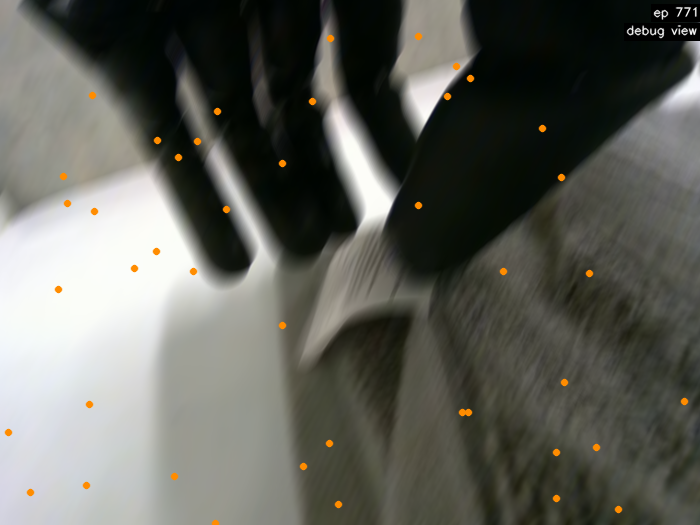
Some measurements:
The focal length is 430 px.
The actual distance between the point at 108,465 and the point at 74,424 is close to 30 millimeters.
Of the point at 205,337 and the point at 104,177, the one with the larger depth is the point at 104,177.
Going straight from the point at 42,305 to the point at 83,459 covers 146 millimeters.
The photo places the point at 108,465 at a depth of 136 millimeters.
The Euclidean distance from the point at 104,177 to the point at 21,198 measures 91 millimeters.
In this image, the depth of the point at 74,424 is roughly 155 millimeters.
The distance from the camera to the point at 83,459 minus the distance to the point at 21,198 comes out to -346 millimeters.
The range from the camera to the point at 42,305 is 247 millimeters.
